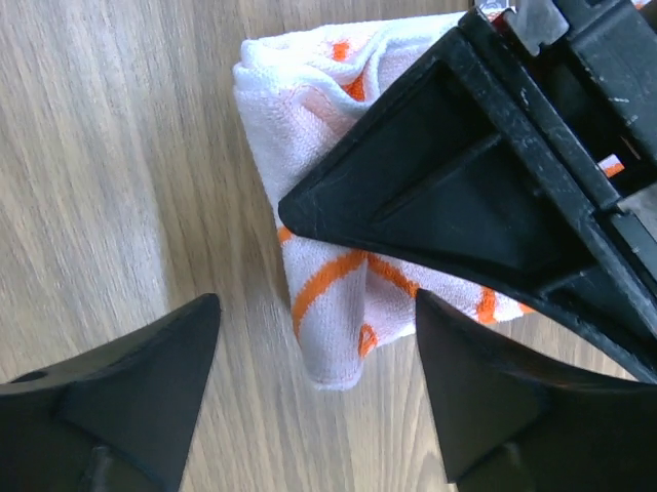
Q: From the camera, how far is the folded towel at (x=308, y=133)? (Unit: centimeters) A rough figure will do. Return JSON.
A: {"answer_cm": 12}
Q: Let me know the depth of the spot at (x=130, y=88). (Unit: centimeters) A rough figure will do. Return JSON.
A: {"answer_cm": 14}
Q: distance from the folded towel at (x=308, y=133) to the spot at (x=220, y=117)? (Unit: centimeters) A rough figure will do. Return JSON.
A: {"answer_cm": 4}
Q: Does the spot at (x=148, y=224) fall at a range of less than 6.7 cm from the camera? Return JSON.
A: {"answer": false}
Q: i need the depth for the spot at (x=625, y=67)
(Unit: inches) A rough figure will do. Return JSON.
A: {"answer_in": 3}
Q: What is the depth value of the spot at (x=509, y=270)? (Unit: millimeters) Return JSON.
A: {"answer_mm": 107}
